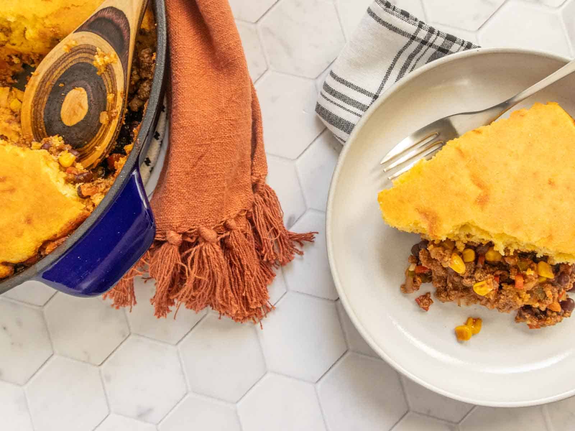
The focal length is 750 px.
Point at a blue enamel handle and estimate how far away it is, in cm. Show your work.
Position in the image: (106, 245)
Opposite edges: (65, 292), (147, 199)
Span in pixels = √((147 - 65)² + (292 - 199)²) = 124 px
Physical span ≈ 7.9 cm
Depth = focal length · physical span / span in pixels = 750 · 7.9 / 124 = 47.8 cm
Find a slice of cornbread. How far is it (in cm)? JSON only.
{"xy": [507, 190], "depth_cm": 50.2}
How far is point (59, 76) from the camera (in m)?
0.512
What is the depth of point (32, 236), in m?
0.475
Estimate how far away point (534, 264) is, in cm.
52.8
